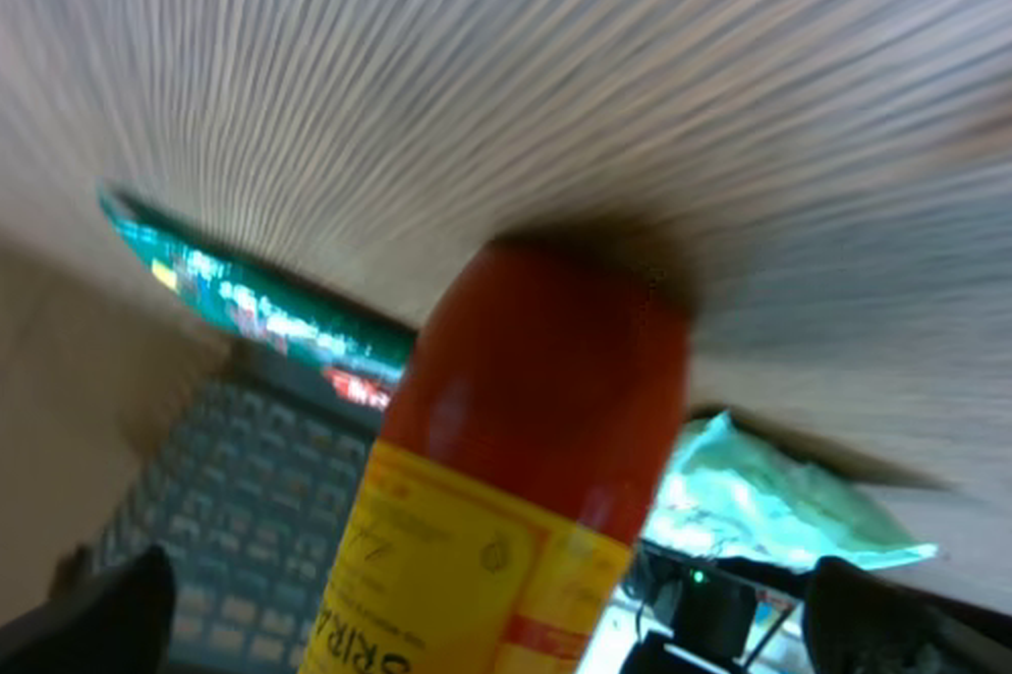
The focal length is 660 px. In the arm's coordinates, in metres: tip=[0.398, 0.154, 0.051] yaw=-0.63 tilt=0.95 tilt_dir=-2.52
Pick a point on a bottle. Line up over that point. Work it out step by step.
Bottle: pixel (538, 406)
Going straight down, the gripper lands at: (639, 219)
Gap right in the image ~ -0.003 m
Gap up in the image ~ -0.016 m
Image right, in the arm's axes = (cos(yaw), sin(yaw)) = (cos(-0.63), sin(-0.63)) = (0.808, -0.589)
Image up, in the arm's axes = (-sin(yaw), cos(yaw)) = (0.589, 0.808)
Move = gap right * image right + gap up * image up = -0.003 * (0.808, -0.589) + (-0.016) * (0.589, 0.808) = (-0.012, -0.011) m
New position = tip + move = (0.398, 0.154) + (-0.012, -0.011) = (0.386, 0.143) m
Length of the move = sqrt((-0.012)**2 + (-0.011)**2) = 0.016 m
Lined up to begin with (within 0.02 m)? 0.016 < 0.02, so yes
